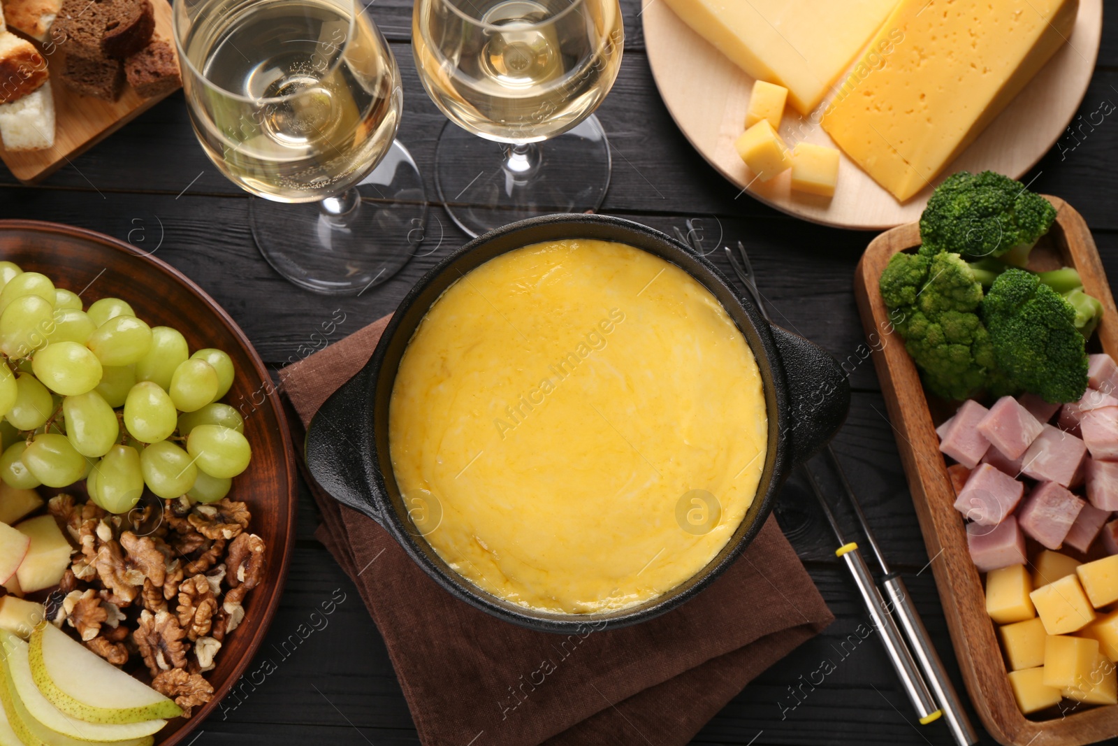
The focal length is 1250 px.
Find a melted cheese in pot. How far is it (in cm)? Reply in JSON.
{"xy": [577, 427], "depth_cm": 51.3}
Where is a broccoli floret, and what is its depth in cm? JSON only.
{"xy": [984, 217], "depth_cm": 58.2}
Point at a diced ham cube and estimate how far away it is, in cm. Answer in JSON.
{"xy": [1049, 514], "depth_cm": 58.3}
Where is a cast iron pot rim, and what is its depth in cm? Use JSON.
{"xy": [701, 576], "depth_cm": 48.8}
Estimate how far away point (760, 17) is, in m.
0.620
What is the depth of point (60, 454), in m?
0.546
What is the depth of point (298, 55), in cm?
52.5
